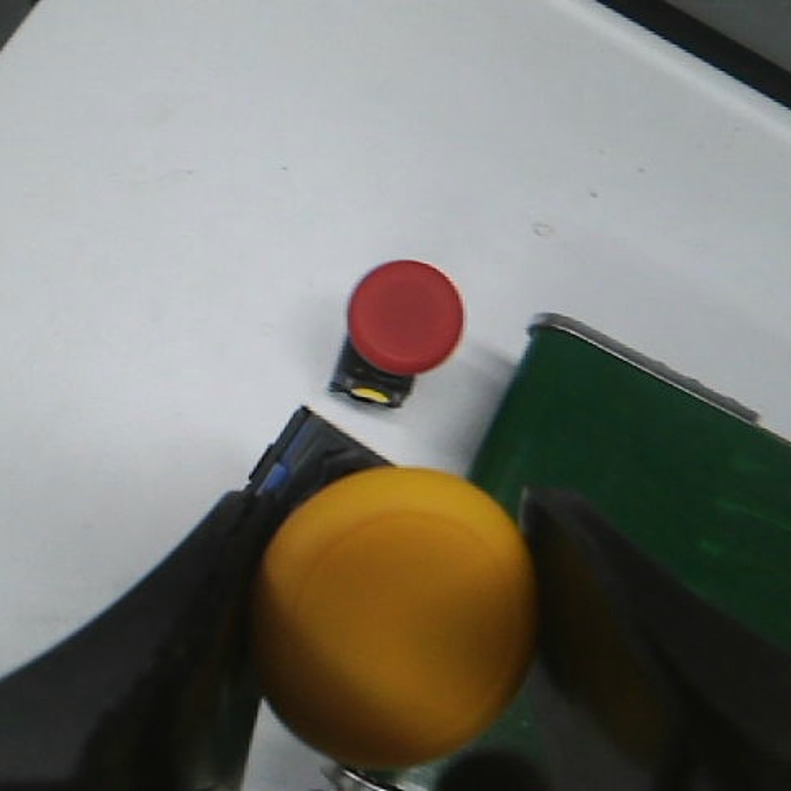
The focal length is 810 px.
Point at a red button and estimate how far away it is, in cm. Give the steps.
Pixel: (404, 308)
Endpoints: (348, 318), (463, 318)
Size in the image = 463 − 348 = 115 px
True size ≈ 3.7 cm
Depth = focal length × true size / size in the image = 810 × 3.7 / 115 = 26.1 cm
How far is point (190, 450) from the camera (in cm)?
31.1
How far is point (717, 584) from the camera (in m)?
0.262
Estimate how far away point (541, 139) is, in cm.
36.6
